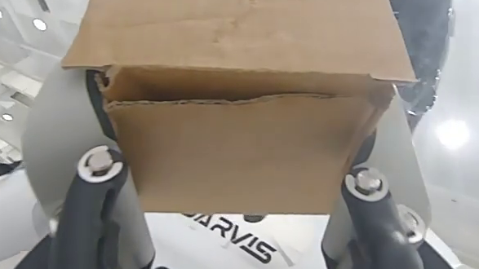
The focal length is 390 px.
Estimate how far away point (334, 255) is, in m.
0.094
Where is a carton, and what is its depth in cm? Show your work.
Location: (235, 84)
Opposite edges: (66, 55), (411, 65)
Span in the image = sqrt((411 - 66)^2 + (65 - 55)^2) = 345 px
True span: about 8.5 cm
Depth = focal length * true span / span in the image = 390 * 8.5 / 345 = 9.6 cm
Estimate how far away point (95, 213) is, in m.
0.080
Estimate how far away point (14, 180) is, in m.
0.427
